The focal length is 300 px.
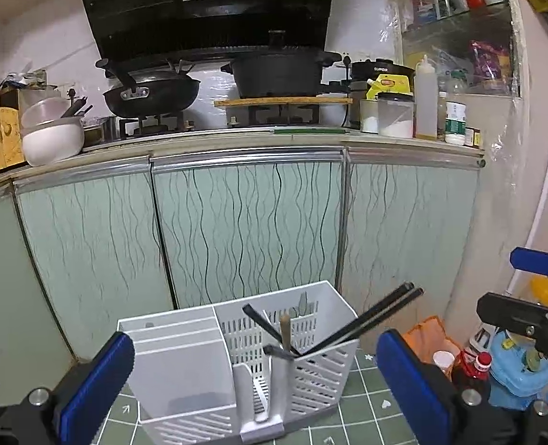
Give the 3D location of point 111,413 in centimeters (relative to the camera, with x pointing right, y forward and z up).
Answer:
(-23.6, 31.5, -27.5)

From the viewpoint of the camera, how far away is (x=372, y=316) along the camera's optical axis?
0.855 ft

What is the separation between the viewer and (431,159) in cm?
67.7

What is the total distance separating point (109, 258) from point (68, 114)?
0.411 m

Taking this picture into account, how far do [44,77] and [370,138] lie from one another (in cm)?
139.8

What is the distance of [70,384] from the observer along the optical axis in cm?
6.2

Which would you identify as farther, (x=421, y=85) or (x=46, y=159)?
(x=421, y=85)

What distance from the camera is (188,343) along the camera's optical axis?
0.244 metres

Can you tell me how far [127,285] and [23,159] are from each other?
0.616 m

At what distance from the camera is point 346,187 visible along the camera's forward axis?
0.681 m

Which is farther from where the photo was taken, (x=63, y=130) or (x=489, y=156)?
(x=489, y=156)

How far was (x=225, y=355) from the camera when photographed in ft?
0.806

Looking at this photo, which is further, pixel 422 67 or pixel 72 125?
pixel 422 67

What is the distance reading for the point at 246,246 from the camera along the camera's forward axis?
2.385 feet

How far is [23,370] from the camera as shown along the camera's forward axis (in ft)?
1.739

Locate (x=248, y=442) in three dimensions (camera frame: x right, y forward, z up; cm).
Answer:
(-2.8, 28.8, -26.9)

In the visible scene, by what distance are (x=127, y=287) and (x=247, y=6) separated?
1.024 meters

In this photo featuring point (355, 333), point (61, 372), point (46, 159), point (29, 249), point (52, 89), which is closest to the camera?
point (355, 333)

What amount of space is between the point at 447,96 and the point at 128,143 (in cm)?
91.6

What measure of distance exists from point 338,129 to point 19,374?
1.121 metres

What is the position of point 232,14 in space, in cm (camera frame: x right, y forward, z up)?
(-13.4, 87.6, 77.2)

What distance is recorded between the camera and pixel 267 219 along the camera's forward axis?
70.7 centimetres

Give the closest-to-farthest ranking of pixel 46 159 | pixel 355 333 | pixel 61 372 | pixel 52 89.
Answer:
1. pixel 355 333
2. pixel 46 159
3. pixel 61 372
4. pixel 52 89
